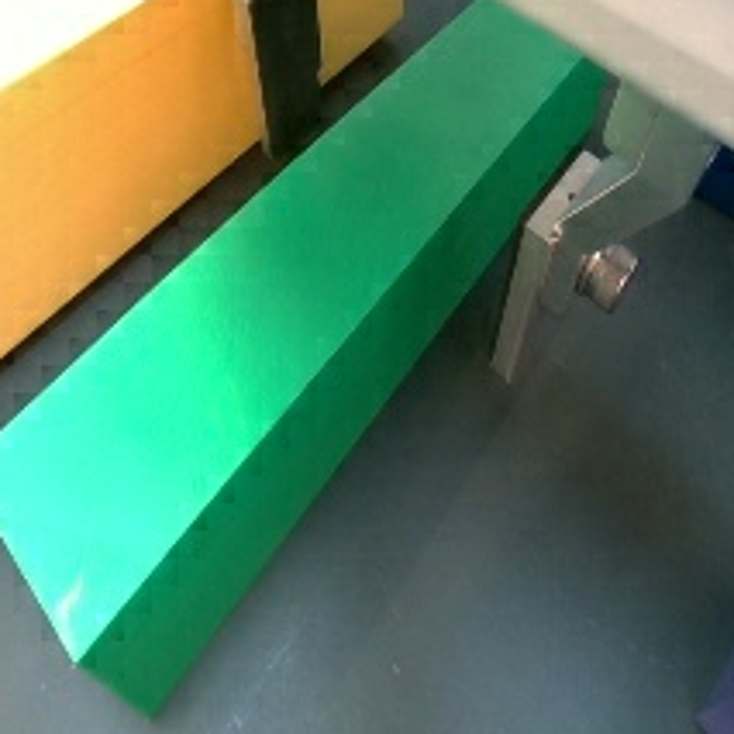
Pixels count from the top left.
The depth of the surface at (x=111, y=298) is one hundred fifty-seven millimetres.
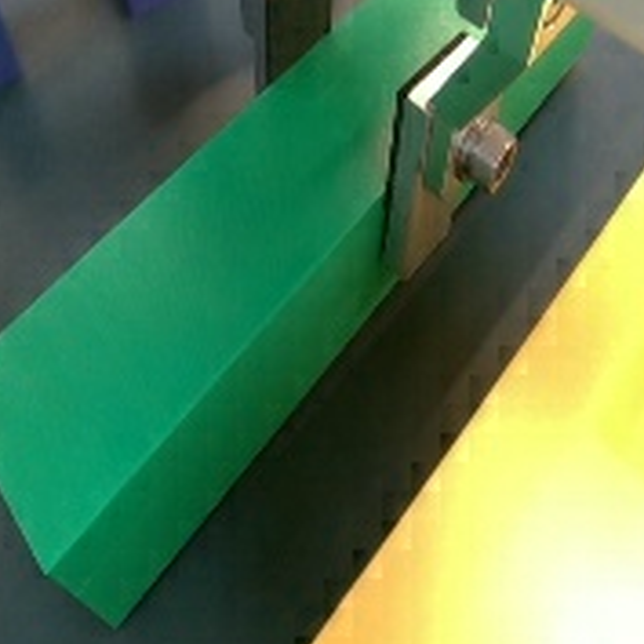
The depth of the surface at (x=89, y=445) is ninety-eight millimetres.
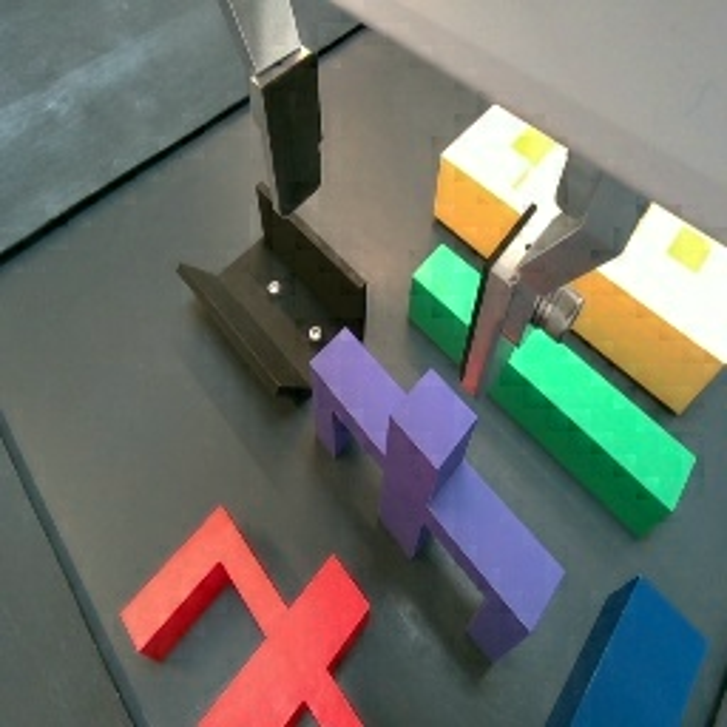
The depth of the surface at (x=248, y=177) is four hundred thirty-seven millimetres.
